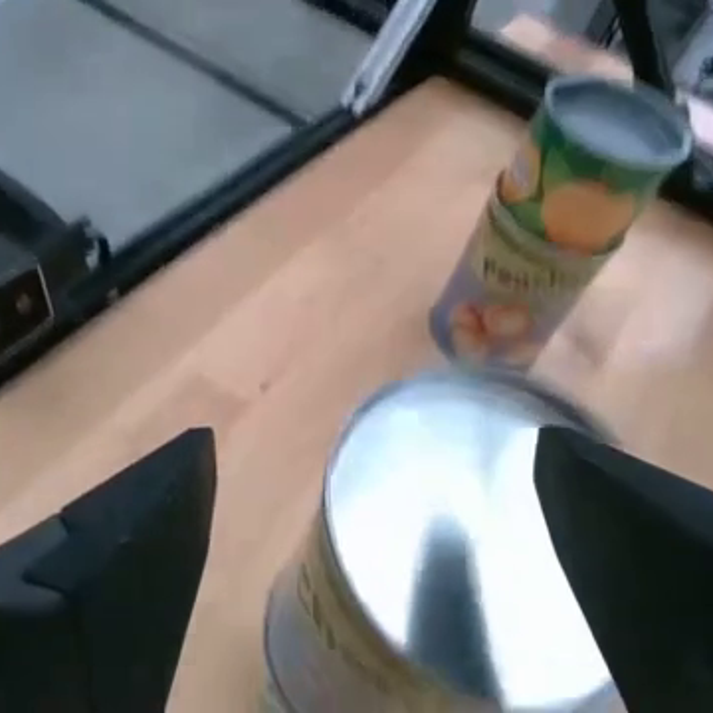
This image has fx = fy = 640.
Find the offset of the orange pineapple can located at (607, 141) from the fingertip point, expressed in the gripper frame.
=> 105 mm to the right, 47 mm up and 175 mm forward in the hand's frame.
